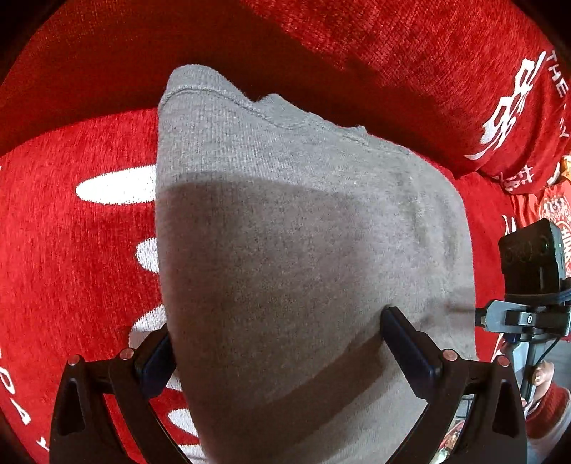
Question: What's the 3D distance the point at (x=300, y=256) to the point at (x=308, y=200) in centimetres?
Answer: about 2.7 centimetres

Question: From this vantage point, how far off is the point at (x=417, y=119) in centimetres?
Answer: about 14.4 centimetres

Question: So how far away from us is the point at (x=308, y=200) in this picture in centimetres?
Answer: about 10.2 centimetres

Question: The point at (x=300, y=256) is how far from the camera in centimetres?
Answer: about 9.4 centimetres

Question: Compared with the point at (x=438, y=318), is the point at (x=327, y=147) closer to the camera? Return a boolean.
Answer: true

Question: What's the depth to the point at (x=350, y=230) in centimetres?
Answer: about 11.1 centimetres

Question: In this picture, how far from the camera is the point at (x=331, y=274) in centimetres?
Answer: about 10.1 centimetres

